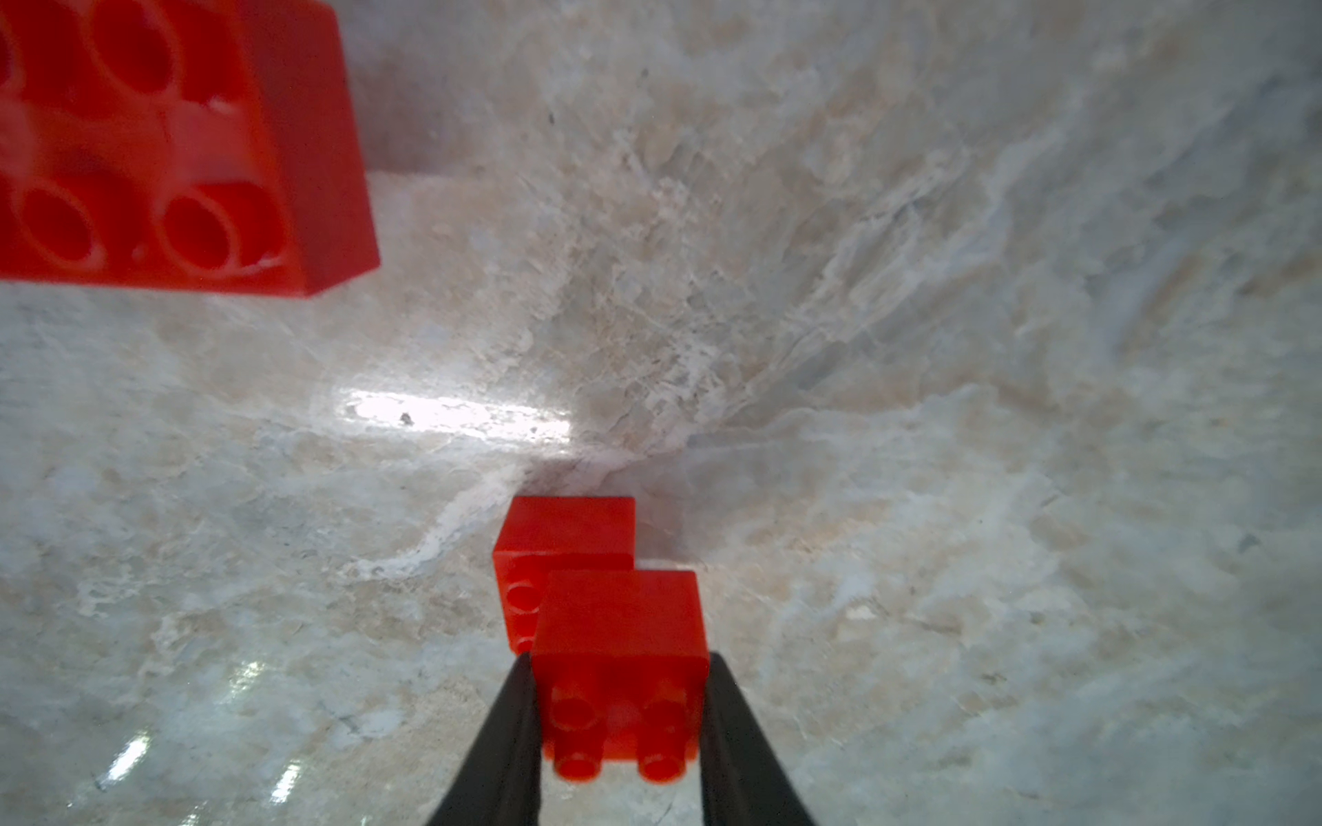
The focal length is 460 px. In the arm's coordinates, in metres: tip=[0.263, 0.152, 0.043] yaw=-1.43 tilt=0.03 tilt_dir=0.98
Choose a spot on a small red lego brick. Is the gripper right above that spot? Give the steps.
Small red lego brick: at (619, 630)
Where the gripper would land: (636, 678)
Offset right in the picture ≈ -0.003 m
Offset up in the picture ≈ 0.017 m
Picture right, in the arm's axes = (cos(yaw), sin(yaw)) = (cos(-1.43), sin(-1.43)) = (0.140, -0.990)
Picture up, in the arm's axes = (-sin(yaw), cos(yaw)) = (0.990, 0.140)
Move = offset right · picture right + offset up · picture up = -0.003 · (0.140, -0.990) + 0.017 · (0.990, 0.140) = (0.016, 0.005) m
New position = tip + move = (0.263, 0.152) + (0.016, 0.005) = (0.279, 0.157) m
Distance to move = √(0.016² + 0.005²) = 0.017 m
Lined up (within 0.02 m)? 0.017 < 0.02, so yes
